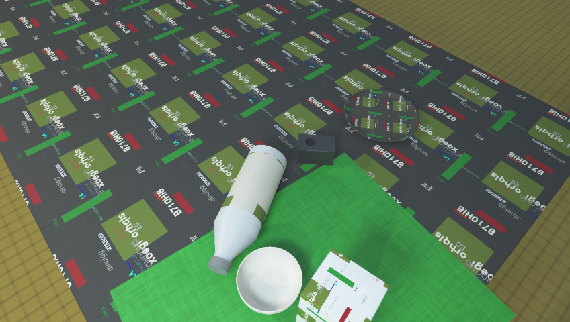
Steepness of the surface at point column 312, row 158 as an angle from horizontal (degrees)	90°
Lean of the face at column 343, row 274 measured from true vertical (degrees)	90°
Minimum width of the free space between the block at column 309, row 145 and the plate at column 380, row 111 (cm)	6.2 cm
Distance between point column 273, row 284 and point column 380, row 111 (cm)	42.0 cm
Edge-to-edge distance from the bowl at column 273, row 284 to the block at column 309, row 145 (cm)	18.6 cm
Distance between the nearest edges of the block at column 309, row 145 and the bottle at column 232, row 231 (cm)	3.3 cm
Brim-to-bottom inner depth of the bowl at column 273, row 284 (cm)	3.4 cm
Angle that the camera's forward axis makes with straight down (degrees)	38°
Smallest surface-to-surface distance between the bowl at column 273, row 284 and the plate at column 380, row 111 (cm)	29.1 cm
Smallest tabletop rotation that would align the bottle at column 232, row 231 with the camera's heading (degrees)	17°
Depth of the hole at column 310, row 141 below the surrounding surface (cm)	0.8 cm
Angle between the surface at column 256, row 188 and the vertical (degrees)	69°
